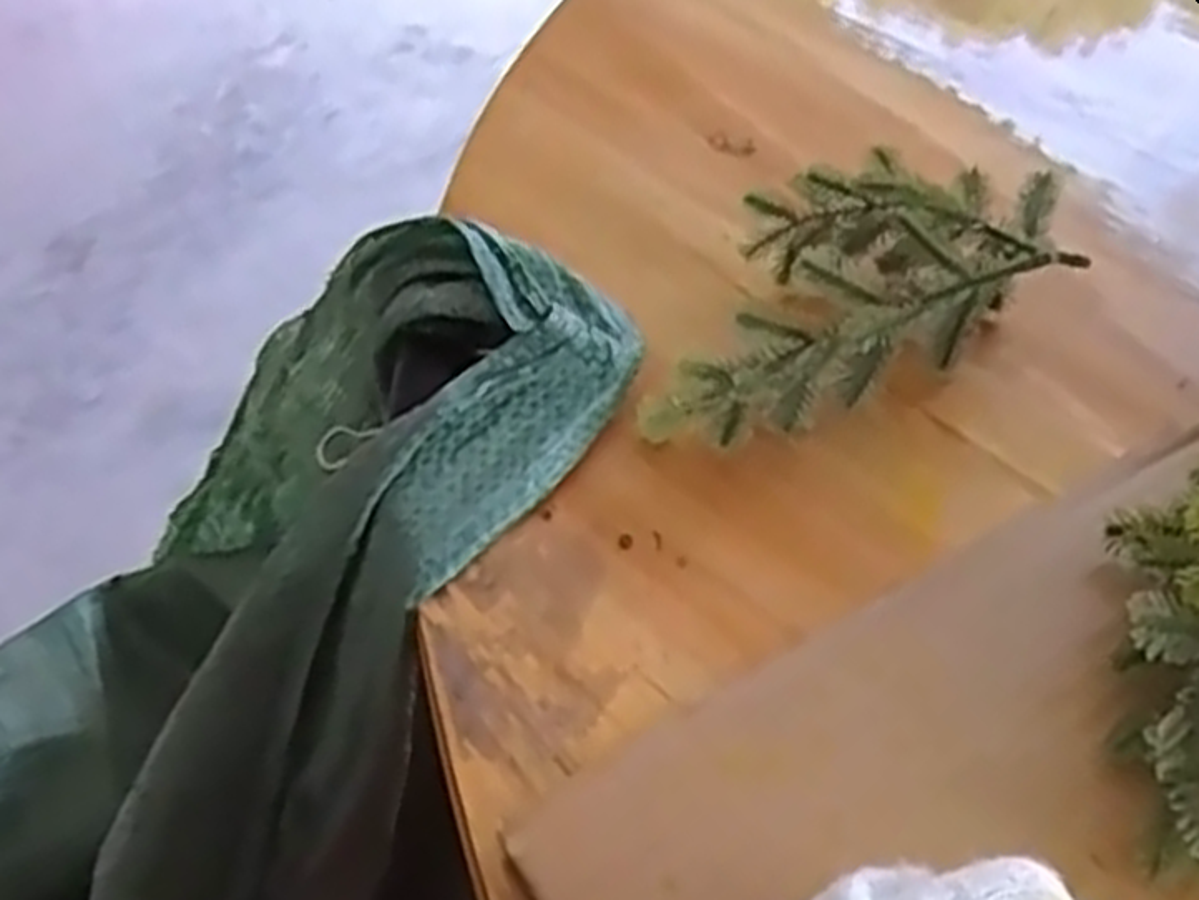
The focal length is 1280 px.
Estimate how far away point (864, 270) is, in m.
0.386
